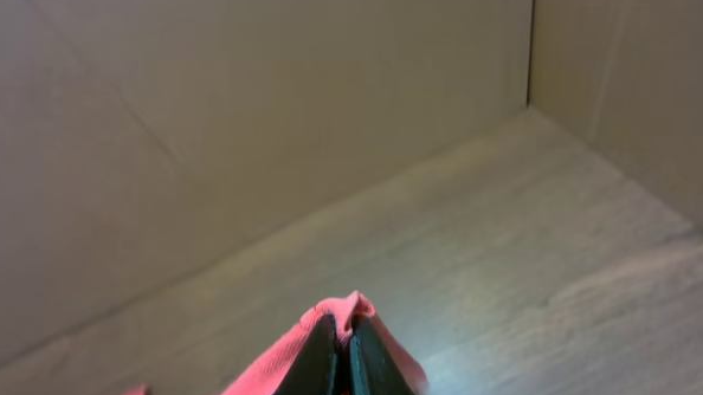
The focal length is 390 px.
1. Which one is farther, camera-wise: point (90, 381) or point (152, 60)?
point (90, 381)
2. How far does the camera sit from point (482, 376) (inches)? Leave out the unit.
21.3
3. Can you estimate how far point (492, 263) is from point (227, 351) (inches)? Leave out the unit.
19.1
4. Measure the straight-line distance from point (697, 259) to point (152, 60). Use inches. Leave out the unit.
32.1
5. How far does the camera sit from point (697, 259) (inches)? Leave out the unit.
21.9
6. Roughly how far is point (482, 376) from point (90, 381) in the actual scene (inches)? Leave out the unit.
28.0
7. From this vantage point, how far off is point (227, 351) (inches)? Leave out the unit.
26.6
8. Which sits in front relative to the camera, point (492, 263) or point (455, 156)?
point (492, 263)
